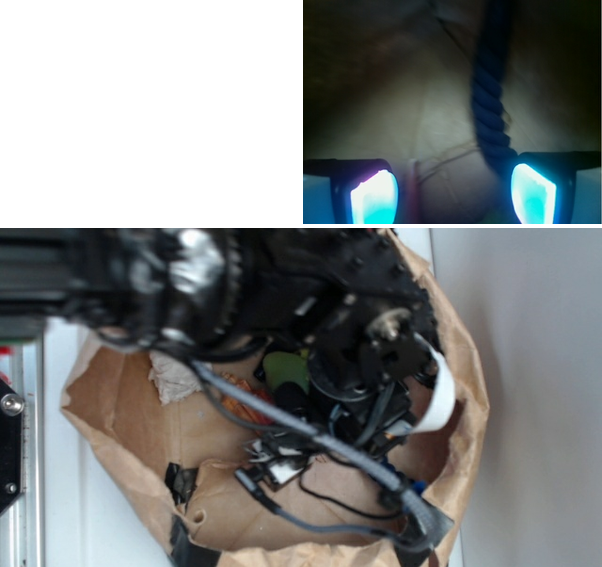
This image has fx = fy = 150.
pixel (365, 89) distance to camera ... 12 cm
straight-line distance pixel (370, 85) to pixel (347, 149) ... 5 cm
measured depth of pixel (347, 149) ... 11 cm
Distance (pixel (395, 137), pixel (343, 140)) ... 4 cm
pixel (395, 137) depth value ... 11 cm
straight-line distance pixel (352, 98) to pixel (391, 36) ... 6 cm
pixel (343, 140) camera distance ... 11 cm
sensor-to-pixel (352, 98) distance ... 11 cm
